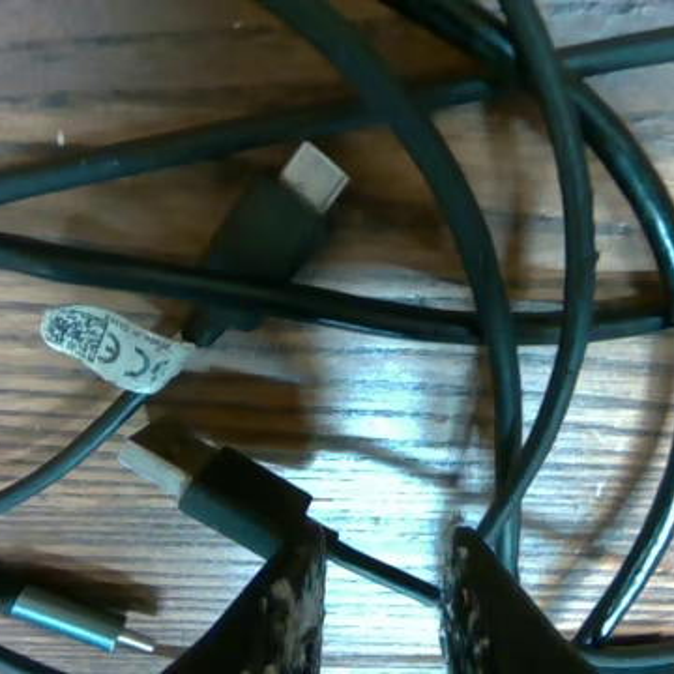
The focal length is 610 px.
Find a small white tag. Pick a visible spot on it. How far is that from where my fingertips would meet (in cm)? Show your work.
Where the fingertips would meet: at (385, 554), depth ≈ 9.5 cm
Small white tag: at (137, 358), depth ≈ 8.5 cm
Forward = object depth - fingertip depth = 8.5 - 9.5 = -1.0 cm
Right of the fingertips ≈ -3.4 cm
Down from the fingertips ≈ -3.1 cm
Distance = sqrt(forward^2 + right^2 + down^2) = sqrt((-1.0)^2 + (-3.4)^2 + (-3.1)^2) = 4.7 cm
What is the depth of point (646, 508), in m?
0.12
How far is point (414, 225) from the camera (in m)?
0.09
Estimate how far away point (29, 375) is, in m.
0.10
